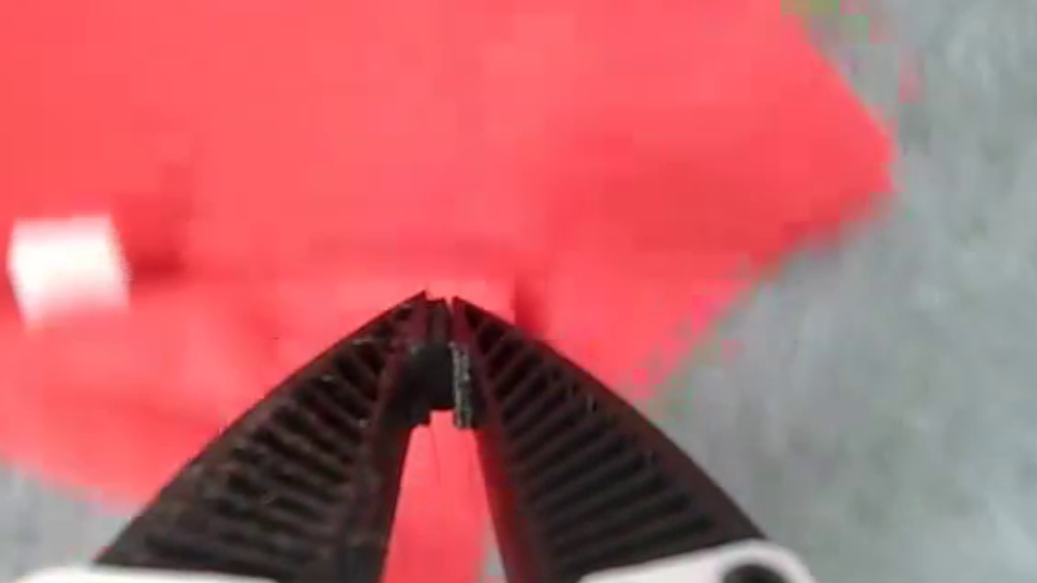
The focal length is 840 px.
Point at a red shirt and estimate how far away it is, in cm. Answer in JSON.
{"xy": [388, 19], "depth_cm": 16.1}
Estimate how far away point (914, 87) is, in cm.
17.5
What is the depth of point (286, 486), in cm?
9.0
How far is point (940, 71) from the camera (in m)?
0.174
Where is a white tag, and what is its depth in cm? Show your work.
Location: (69, 268)
Edges: (9, 277), (121, 253)
Size in pixels = √((121 − 9)² + (277 − 253)²) = 115 px
Real size ≈ 2.3 cm
Distance = focal length × real size / size in pixels = 840 × 2.3 / 115 = 16.8 cm
